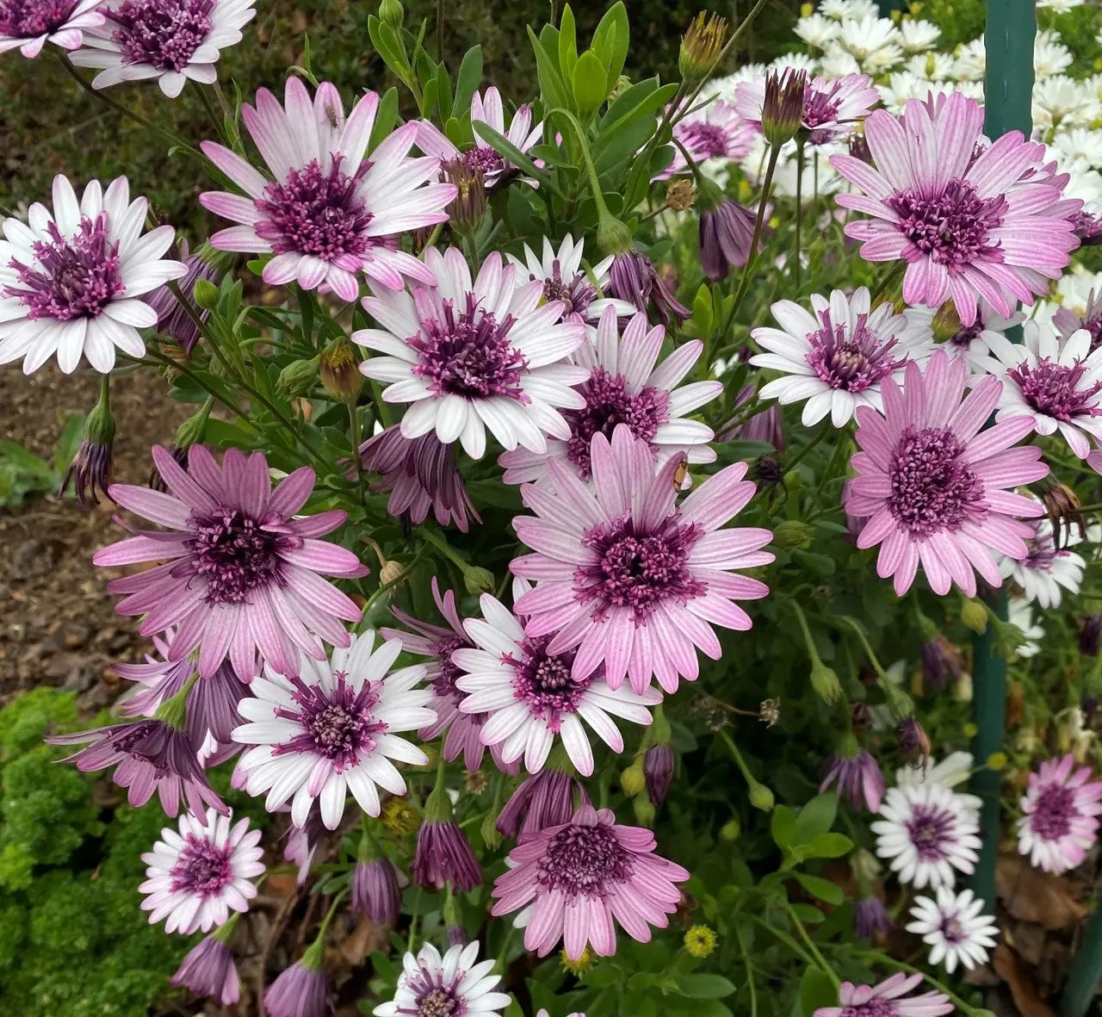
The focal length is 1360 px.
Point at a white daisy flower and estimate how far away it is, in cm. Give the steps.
Position in the image: (475, 355)
Endpoints: (362, 302), (583, 406)
Apparent span = √((583 - 362)² + (406 - 302)²) = 244 px
Actual span ≈ 5.5 cm
Distance = focal length × actual span / apparent span = 1360 × 5.5 / 244 = 30.7 cm
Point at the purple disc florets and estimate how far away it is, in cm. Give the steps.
Position in the image: (950, 223)
Endpoints: (884, 203), (998, 244)
Apparent span = √((998 - 884)² + (244 - 203)²) = 121 px
Actual span ≈ 2.9 cm
Distance = focal length × actual span / apparent span = 1360 × 2.9 / 121 = 32.6 cm
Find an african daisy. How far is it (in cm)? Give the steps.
Position in the image: (637, 563)
Endpoints: (518, 532), (763, 596)
Apparent span = √((763 - 518)² + (596 - 532)²) = 253 px
Actual span ≈ 5.9 cm
Distance = focal length × actual span / apparent span = 1360 × 5.9 / 253 = 31.7 cm
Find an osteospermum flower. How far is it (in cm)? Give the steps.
Position in the image: (234, 564)
Endpoints: (110, 487), (349, 637)
Apparent span = √((349 - 110)² + (637 - 487)²) = 282 px
Actual span ≈ 6.3 cm
Distance = focal length × actual span / apparent span = 1360 × 6.3 / 282 = 30.4 cm
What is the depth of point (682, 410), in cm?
33.2
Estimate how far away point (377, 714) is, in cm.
33.5
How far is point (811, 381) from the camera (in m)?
0.349
